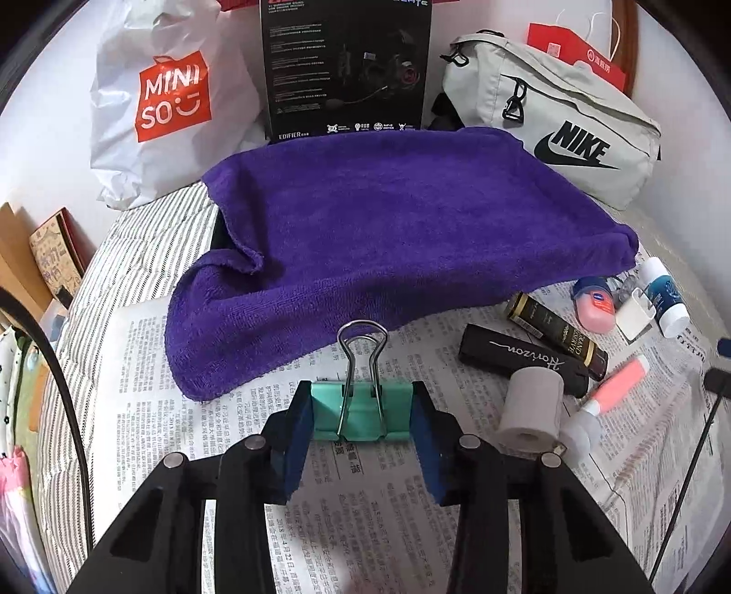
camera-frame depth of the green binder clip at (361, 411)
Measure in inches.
4.2 inches from the camera.
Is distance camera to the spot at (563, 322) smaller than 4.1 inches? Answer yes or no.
no
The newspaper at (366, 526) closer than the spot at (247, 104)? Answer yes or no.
yes
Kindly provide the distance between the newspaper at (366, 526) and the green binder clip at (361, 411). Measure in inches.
My estimate is 1.9 inches.
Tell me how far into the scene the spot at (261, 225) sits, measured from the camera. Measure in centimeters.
Roughly 19.2 centimeters from the viewpoint.
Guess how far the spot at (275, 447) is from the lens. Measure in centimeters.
About 7.1 centimeters from the camera.
